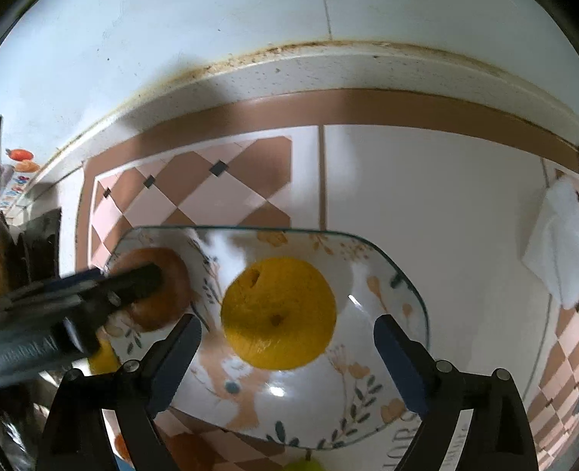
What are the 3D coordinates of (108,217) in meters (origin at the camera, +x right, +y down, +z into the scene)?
(-0.210, -0.025, 0.217)

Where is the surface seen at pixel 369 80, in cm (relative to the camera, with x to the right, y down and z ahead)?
(6.3, -12.3, 15.0)

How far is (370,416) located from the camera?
12.0cm

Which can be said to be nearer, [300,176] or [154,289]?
[154,289]

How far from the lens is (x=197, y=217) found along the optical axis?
7.29 inches

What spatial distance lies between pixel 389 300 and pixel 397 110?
0.14m

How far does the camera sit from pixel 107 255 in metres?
0.21

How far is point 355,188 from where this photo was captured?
15.8 cm

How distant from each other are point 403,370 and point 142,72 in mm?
260

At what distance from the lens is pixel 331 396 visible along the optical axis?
5.52 inches

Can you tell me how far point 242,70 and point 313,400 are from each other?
0.25m

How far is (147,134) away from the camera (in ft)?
0.69

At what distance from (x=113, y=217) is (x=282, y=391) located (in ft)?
0.81

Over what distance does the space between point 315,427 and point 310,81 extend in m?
0.27

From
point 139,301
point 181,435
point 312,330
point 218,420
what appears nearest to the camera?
point 312,330

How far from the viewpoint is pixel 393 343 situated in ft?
0.27

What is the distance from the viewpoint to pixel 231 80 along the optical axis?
0.507 feet

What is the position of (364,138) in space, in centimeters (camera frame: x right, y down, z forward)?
(5.5, -7.3, 15.9)

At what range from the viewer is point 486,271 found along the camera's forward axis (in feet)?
0.43

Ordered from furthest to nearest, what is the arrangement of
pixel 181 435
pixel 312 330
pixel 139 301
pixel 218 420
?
pixel 181 435 → pixel 218 420 → pixel 139 301 → pixel 312 330

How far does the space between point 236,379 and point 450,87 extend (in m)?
0.29

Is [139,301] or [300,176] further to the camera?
[300,176]

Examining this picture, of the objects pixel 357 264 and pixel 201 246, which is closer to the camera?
pixel 357 264
